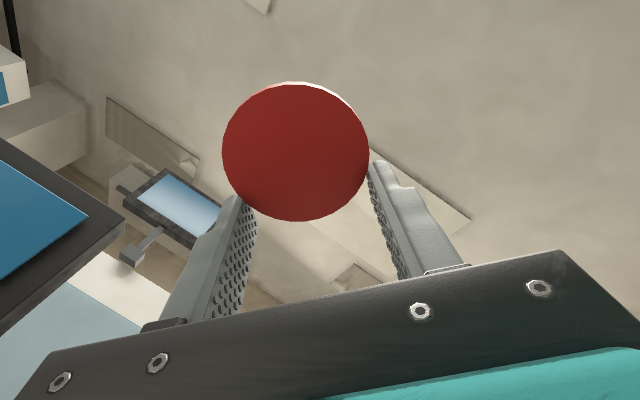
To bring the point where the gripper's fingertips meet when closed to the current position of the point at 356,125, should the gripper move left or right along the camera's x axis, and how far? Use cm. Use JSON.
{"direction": "right", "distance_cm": 2.0}

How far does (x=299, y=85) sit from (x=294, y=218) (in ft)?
0.20

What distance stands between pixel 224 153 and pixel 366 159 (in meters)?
0.06

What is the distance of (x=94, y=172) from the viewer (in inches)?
131.62

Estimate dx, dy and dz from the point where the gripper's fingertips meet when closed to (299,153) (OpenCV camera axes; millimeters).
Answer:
(-4, -17, -19)

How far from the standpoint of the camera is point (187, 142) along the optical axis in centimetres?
265.1

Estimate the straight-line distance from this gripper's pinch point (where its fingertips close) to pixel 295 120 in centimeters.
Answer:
4.0

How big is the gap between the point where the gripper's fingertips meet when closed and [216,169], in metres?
2.73

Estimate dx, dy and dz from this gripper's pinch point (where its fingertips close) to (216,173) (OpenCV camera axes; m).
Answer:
(-0.885, -0.226, 2.602)

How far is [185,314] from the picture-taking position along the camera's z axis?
0.09 metres

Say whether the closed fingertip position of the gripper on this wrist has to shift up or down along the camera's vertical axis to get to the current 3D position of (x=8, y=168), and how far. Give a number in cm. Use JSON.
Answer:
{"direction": "up", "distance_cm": 3.7}

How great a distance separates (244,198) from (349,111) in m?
0.06

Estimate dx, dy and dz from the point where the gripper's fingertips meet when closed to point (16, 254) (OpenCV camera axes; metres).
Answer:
(-0.329, 0.062, 0.200)

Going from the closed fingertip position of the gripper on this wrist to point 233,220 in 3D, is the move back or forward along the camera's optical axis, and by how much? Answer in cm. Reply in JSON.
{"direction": "back", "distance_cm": 2.4}

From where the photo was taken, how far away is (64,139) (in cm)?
275.6

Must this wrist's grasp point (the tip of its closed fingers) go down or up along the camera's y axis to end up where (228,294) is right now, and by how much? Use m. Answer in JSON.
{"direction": "down", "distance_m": 0.033}

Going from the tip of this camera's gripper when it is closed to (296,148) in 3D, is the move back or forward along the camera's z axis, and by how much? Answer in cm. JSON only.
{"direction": "back", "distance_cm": 2.0}

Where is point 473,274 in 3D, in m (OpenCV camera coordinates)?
(0.029, 0.014, 0.062)

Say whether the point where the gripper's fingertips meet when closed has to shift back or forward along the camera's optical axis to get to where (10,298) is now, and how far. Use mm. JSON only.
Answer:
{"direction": "forward", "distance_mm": 182}

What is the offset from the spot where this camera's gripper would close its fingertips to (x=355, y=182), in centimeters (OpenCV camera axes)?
(2.1, -0.6, -1.1)
